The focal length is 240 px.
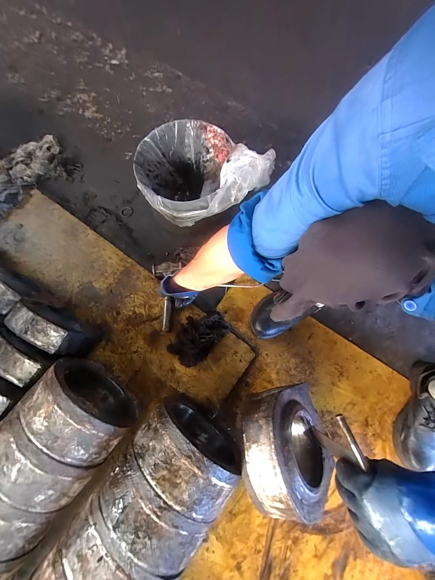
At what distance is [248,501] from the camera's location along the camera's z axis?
593 mm

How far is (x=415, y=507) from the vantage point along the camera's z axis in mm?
277

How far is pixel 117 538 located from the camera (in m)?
0.394

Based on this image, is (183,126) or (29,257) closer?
(183,126)

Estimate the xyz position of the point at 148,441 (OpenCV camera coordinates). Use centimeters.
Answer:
(-13.2, 29.0, 45.3)

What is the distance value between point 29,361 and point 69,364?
0.257 feet

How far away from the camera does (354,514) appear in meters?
0.328

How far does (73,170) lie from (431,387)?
1.279 meters

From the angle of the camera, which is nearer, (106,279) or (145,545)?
(145,545)

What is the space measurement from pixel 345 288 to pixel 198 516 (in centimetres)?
45.6

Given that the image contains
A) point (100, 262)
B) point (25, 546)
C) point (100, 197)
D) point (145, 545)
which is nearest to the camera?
point (145, 545)

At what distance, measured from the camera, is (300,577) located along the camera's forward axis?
542 millimetres

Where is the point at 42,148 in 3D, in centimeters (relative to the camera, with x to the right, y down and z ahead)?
(-66.1, -53.5, 89.5)

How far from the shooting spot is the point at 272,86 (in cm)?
91.0

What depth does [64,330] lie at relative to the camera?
0.553 m

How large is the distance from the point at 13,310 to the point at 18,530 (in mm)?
430

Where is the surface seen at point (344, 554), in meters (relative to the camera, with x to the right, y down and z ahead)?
(0.294, 0.613, 0.547)

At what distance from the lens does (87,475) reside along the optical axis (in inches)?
18.79

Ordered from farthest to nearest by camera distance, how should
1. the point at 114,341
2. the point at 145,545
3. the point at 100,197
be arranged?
the point at 100,197 > the point at 114,341 > the point at 145,545

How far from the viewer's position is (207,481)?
0.417 meters

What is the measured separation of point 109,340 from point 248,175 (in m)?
0.610

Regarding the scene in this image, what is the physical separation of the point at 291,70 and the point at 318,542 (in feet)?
4.879
